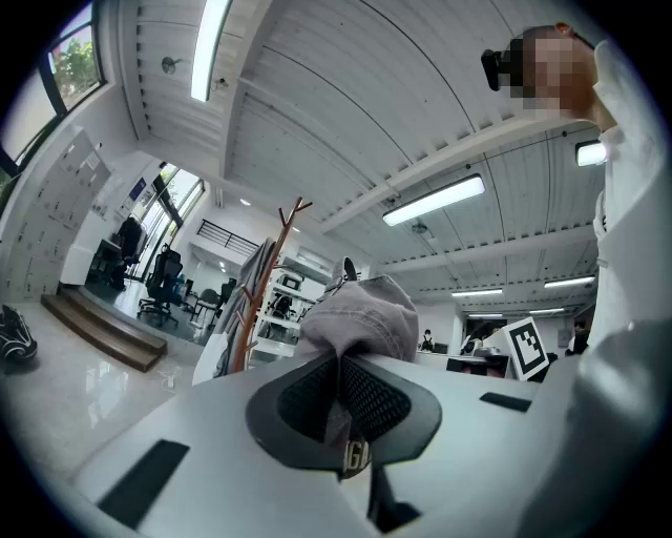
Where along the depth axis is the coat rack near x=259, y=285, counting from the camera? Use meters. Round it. I'd estimate 0.64 meters.
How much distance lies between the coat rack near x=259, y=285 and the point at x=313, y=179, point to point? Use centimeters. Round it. roughly 193 centimeters
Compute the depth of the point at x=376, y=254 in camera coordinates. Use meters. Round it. Somewhere near 3.65 meters.
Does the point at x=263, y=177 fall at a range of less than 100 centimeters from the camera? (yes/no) No.
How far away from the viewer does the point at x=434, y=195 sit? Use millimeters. 1380 millimeters from the camera.
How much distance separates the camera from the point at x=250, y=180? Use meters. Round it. 2.25 meters, roughly.
